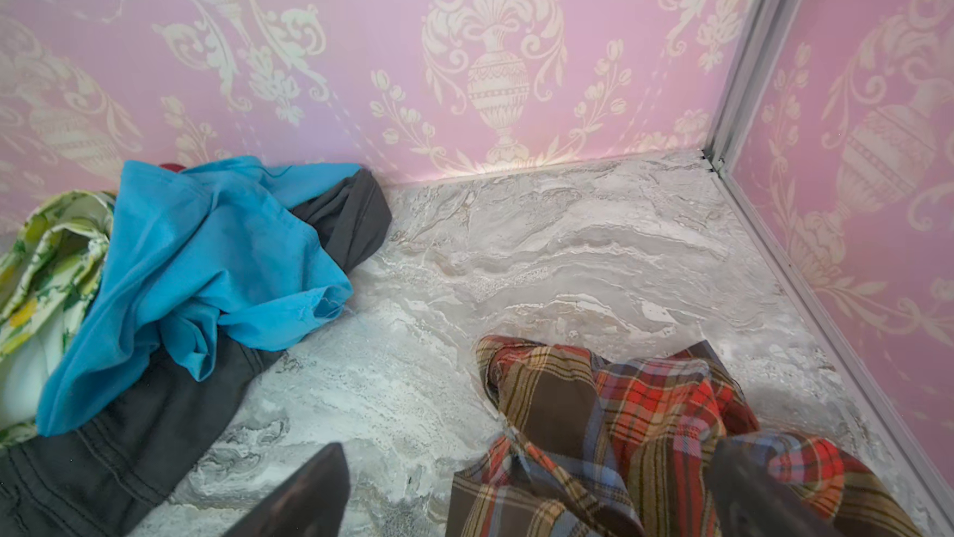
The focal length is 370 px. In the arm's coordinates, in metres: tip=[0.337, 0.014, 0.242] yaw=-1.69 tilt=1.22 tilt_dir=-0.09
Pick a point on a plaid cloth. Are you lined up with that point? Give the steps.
Plaid cloth: at (582, 504)
Spot straight below the gripper: (538, 527)
Error right in the picture ≈ 0.021 m
Error up in the picture ≈ 0.009 m
Picture right, in the arm's axes = (cos(yaw), sin(yaw)) = (cos(-1.69), sin(-1.69)) = (-0.119, -0.993)
Picture up, in the arm's axes = (-sin(yaw), cos(yaw)) = (0.993, -0.119)
Move = error right * picture right + error up * picture up = 0.021 * (-0.119, -0.993) + 0.009 * (0.993, -0.119) = (0.006, -0.022) m
Goal = tip + move = (0.337, 0.014) + (0.006, -0.022) = (0.343, -0.008) m
Distance to move = sqrt(0.006^2 + (-0.022)^2) = 0.023 m
Lined up (within 0.02 m)? 0.023 >= 0.02, so no
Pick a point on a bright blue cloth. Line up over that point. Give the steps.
Bright blue cloth: at (212, 261)
Spot straight below the gripper: (538, 527)
Error right in the picture ≈ -0.266 m
Error up in the picture ≈ 0.182 m
Picture right, in the arm's axes = (cos(yaw), sin(yaw)) = (cos(-1.69), sin(-1.69)) = (-0.119, -0.993)
Picture up, in the arm's axes = (-sin(yaw), cos(yaw)) = (0.993, -0.119)
Move = error right * picture right + error up * picture up = -0.266 * (-0.119, -0.993) + 0.182 * (0.993, -0.119) = (0.212, 0.242) m
Goal = tip + move = (0.337, 0.014) + (0.212, 0.242) = (0.549, 0.256) m
Distance to move = sqrt(0.212^2 + 0.242^2) = 0.322 m
Lined up before moving (within 0.02 m)? 0.322 >= 0.02, so no
